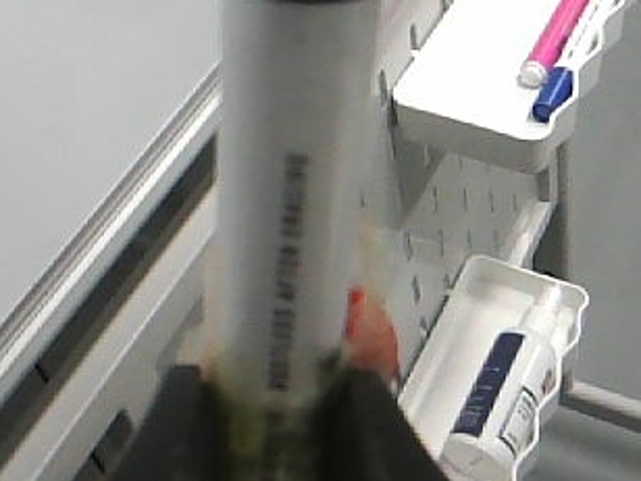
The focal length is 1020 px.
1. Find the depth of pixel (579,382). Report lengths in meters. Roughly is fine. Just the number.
1.19
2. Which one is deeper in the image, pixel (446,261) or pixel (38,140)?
pixel (446,261)
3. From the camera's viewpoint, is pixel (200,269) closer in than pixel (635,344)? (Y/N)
Y
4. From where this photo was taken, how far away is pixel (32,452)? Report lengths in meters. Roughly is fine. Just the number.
0.34
